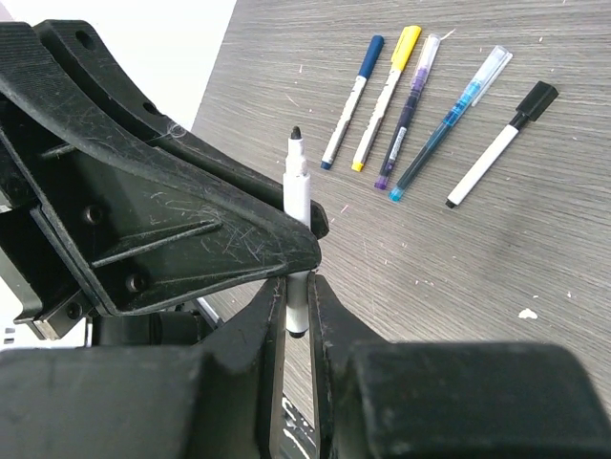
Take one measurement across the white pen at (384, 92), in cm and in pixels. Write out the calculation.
Physical size ≈ 14.0 cm
Edges: (353, 168), (413, 26)
Size in the image = √((413 - 353)² + (168 - 26)²) = 154 px
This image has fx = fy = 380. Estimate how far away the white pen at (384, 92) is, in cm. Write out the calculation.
Depth = focal length × physical size / size in the image = 380 × 14.0 / 154 = 34.5 cm
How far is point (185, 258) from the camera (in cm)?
13.0
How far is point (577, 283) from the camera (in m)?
0.23
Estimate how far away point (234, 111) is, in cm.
56.3
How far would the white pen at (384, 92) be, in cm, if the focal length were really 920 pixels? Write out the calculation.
Depth = focal length × physical size / size in the image = 920 × 14.0 / 154 = 83.6 cm
